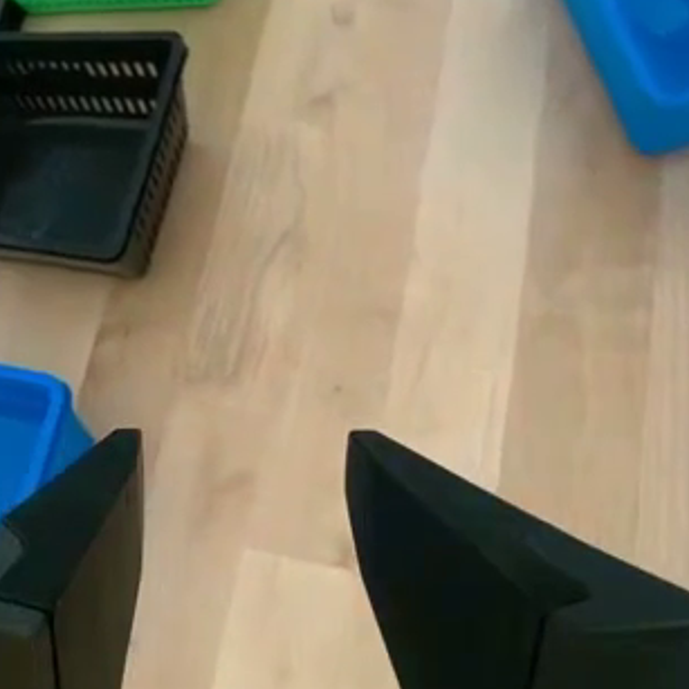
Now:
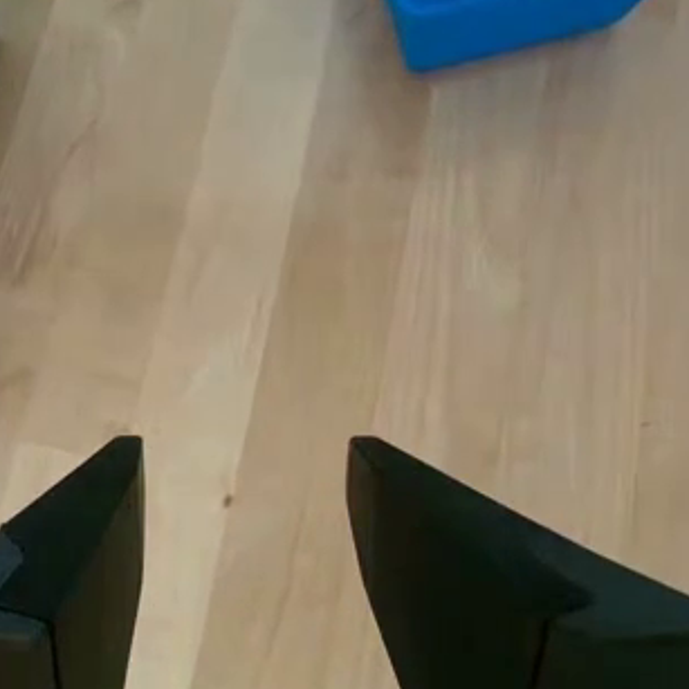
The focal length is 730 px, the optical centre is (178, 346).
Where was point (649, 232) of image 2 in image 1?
out of view
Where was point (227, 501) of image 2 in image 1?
hidden
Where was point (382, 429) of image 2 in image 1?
[645, 540]
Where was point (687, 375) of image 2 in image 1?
out of view
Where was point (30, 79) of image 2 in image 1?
[227, 180]
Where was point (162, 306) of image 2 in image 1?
[385, 406]
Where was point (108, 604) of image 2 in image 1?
on the gripper
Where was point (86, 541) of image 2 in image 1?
on the gripper
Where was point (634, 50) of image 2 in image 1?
out of view
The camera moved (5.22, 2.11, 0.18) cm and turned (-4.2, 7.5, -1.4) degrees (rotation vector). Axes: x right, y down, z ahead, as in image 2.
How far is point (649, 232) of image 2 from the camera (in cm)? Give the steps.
Match in image 1: out of view, so can't triangulate
Estimated depth ≈ 28.0 cm
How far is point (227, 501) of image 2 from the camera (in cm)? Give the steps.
Match in image 1: hidden, so can't triangulate
Estimated depth ≈ 28.4 cm
